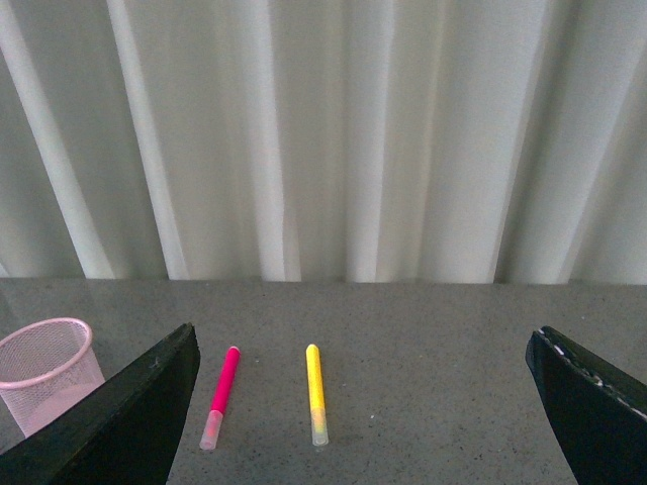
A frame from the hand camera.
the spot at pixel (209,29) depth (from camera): 499mm
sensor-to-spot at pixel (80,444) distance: 62mm
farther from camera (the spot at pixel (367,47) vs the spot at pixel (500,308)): the spot at pixel (500,308)
